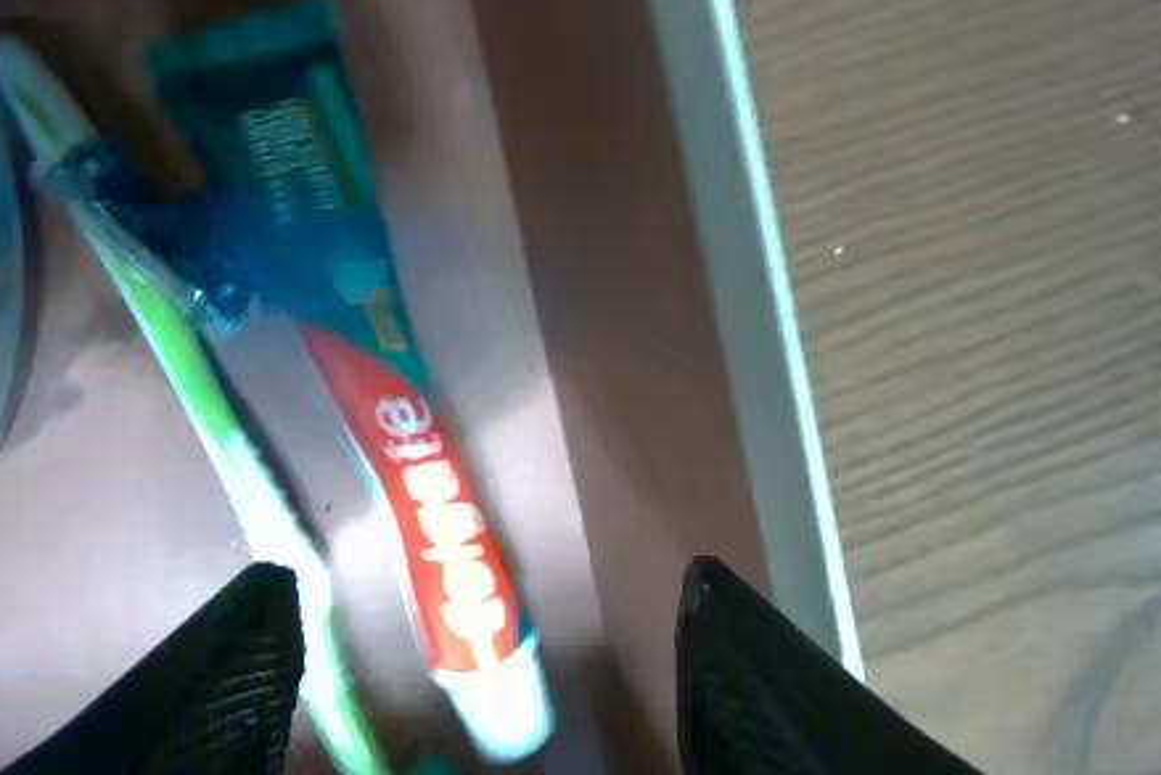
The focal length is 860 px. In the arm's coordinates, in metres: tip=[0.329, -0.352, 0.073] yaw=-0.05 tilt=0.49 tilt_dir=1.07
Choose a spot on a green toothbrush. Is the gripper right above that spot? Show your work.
Green toothbrush: pixel (56, 128)
Going straight down, the gripper lands at: (385, 479)
Gap right in the image ~ -0.057 m
Gap up in the image ~ 0.062 m
Image right, in the arm's axes = (cos(yaw), sin(yaw)) = (cos(-0.05), sin(-0.05)) = (0.999, -0.050)
Image up, in the arm's axes = (-sin(yaw), cos(yaw)) = (0.050, 0.999)
Move = gap right * image right + gap up * image up = -0.057 * (0.999, -0.050) + 0.062 * (0.050, 0.999) = (-0.054, 0.065) m
Target = tip + move = (0.329, -0.352) + (-0.054, 0.065) = (0.275, -0.287) m
Distance to move = sqrt((-0.054)**2 + 0.065**2) = 0.085 m
Lined up (within 0.02 m)? 0.085 >= 0.02, so no
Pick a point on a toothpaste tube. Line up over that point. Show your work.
Toothpaste tube: pixel (252, 83)
Going straight down, the gripper lands at: (385, 479)
Gap right in the image ~ -0.024 m
Gap up in the image ~ 0.070 m
Image right, in the arm's axes = (cos(yaw), sin(yaw)) = (cos(-0.05), sin(-0.05)) = (0.999, -0.050)
Image up, in the arm's axes = (-sin(yaw), cos(yaw)) = (0.050, 0.999)
Move = gap right * image right + gap up * image up = -0.024 * (0.999, -0.050) + 0.070 * (0.050, 0.999) = (-0.020, 0.071) m
Target = tip + move = (0.329, -0.352) + (-0.020, 0.071) = (0.309, -0.281) m
Distance to move = sqrt((-0.020)**2 + 0.071**2) = 0.074 m
Already lined up (within 0.02 m)? 0.074 >= 0.02, so no
